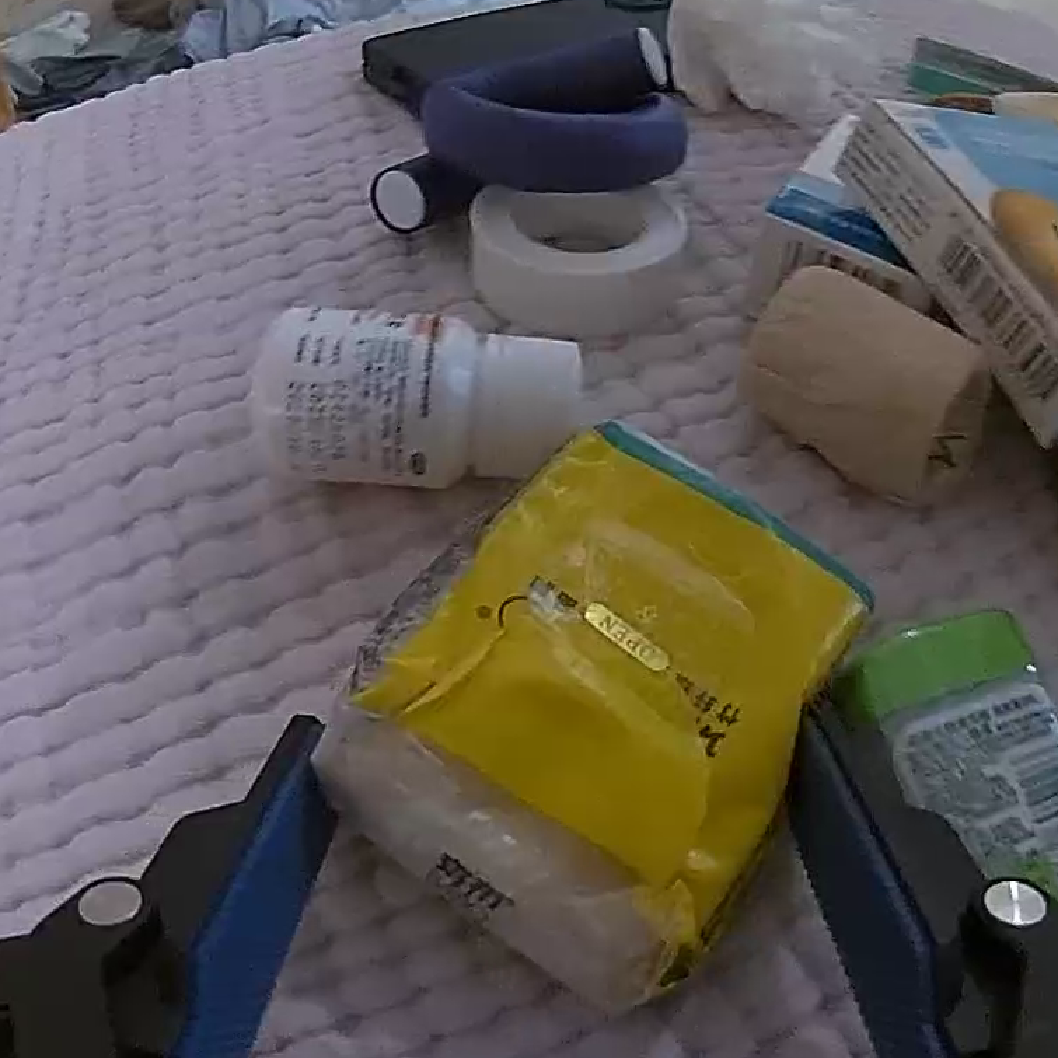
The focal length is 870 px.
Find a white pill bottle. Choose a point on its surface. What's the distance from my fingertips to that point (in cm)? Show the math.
Where the fingertips would meet: pixel (558, 751), depth ≈ 13.1 cm
White pill bottle: pixel (397, 401), depth ≈ 13.8 cm
Ahead = object depth − fingertip depth = 13.8 − 13.1 = 0.7 cm
Right of the fingertips ≈ -2.6 cm
Down from the fingertips ≈ -5.5 cm
Straight-line distance = √(ahead² + right² + down²) = √(0.7² + (-2.6)² + (-5.5)²) = 6.1 cm
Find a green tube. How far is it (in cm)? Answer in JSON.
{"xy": [985, 751], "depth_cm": 11.3}
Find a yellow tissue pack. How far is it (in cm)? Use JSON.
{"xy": [607, 681], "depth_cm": 10.6}
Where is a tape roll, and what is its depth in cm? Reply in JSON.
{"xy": [579, 247], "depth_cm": 19.5}
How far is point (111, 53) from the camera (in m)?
1.241
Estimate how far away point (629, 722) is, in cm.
10.2
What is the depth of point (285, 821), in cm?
9.4
